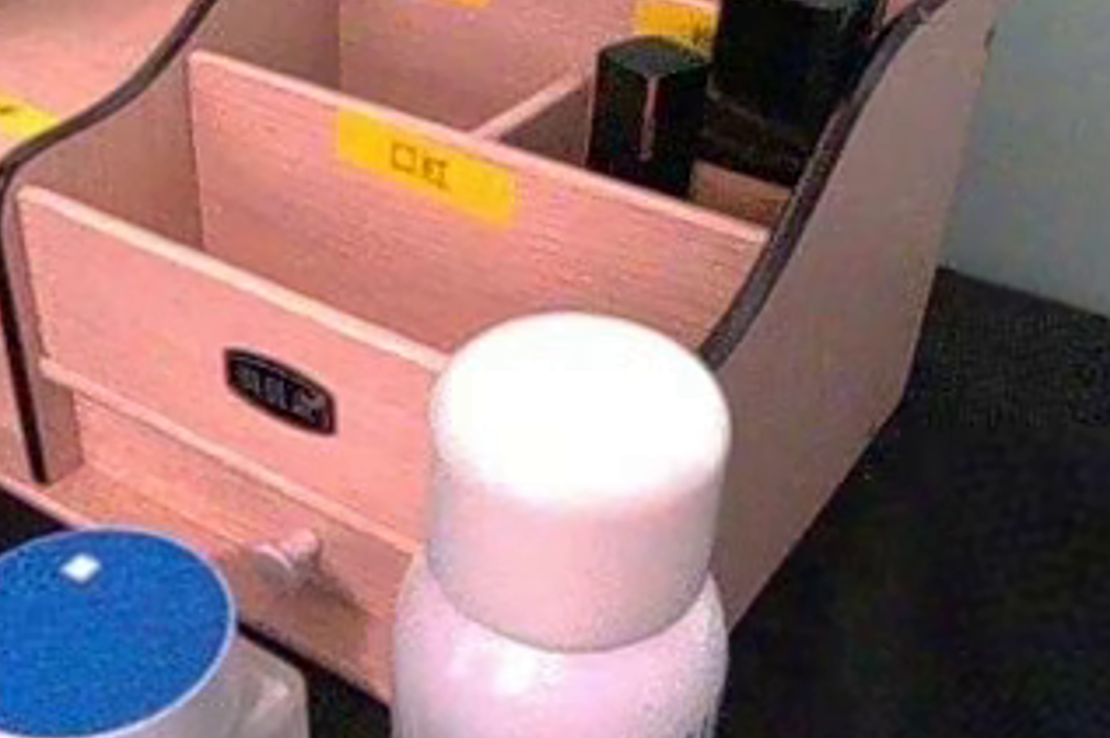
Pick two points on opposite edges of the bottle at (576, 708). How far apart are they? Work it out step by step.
Real size ≈ 4.0 cm
Opposite edges: (393, 706), (715, 711)
Apparent size = √((715 − 393)² + (711 − 706)²) = 322 px
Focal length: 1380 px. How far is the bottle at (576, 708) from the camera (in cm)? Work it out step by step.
Depth = focal length × real size / apparent size = 1380 × 4.0 / 322 = 17.1 cm
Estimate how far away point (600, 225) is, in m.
0.29
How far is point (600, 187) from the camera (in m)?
0.29
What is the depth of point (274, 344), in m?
0.28
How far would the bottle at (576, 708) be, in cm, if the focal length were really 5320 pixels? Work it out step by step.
Depth = focal length × real size / apparent size = 5320 × 4.0 / 322 = 66.1 cm
